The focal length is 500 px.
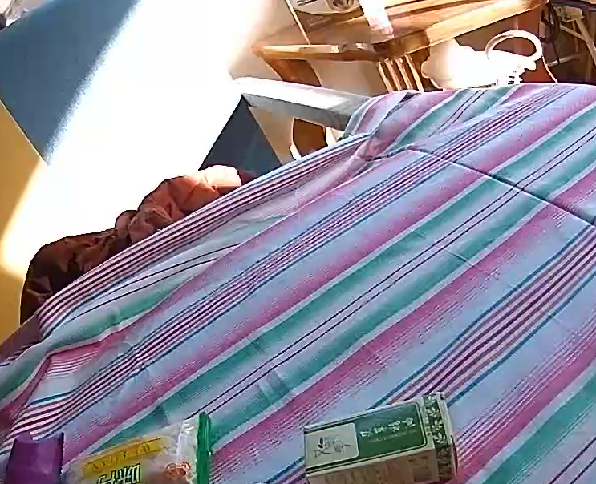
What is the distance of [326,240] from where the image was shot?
0.409 m

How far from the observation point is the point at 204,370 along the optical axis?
0.330 metres

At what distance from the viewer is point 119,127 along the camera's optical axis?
2.851 feet

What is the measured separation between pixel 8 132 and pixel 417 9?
2.779ft

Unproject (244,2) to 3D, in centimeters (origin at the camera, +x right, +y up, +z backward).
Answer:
(-10.1, 62.3, -115.8)

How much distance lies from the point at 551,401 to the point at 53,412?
1.171 feet

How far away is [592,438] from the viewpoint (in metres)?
0.201

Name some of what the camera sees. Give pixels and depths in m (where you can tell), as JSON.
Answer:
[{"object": "brown cloth", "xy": [127, 227]}, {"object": "round wooden side table", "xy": [400, 28], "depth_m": 0.842}]

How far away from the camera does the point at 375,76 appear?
1.066 m

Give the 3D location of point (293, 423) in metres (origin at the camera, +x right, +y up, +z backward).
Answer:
(-0.001, -0.104, -0.270)

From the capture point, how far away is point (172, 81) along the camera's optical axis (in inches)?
35.51

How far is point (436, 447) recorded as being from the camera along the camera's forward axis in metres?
0.198

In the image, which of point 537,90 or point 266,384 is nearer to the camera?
point 266,384

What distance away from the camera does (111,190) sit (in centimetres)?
88.2

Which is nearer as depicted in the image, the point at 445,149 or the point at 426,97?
the point at 445,149

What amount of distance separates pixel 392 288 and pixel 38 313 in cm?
31.0

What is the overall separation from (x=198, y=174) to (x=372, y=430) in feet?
2.025

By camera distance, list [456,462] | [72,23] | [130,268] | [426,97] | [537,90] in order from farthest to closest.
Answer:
[72,23] > [426,97] > [537,90] > [130,268] > [456,462]
